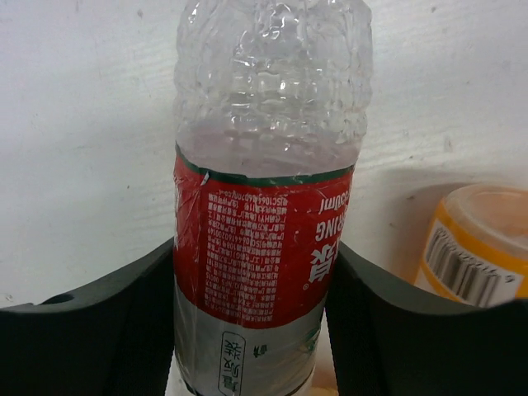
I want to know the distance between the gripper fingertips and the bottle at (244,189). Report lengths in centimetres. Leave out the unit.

7.1

